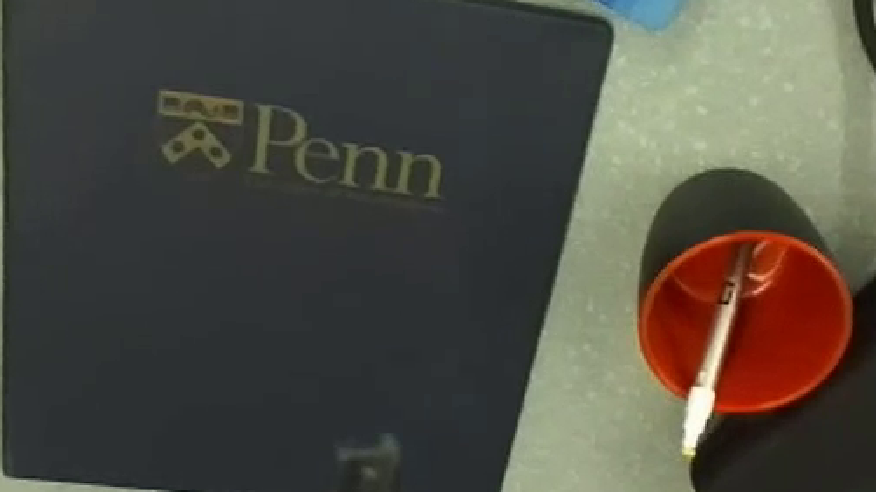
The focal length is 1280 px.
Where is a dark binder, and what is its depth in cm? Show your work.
Position in the image: (297, 128)
Endpoints: (6, 185), (546, 296)
Size in the image = sqrt((546 - 6)**2 + (296 - 185)**2) = 551 px
True size ~ 25.8 cm
Depth = focal length * true size / size in the image = 1280 * 25.8 / 551 = 59.9 cm
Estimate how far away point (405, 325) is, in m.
0.64
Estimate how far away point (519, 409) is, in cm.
66.9
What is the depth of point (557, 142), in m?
0.59
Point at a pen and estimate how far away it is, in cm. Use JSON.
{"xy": [739, 267], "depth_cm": 56.7}
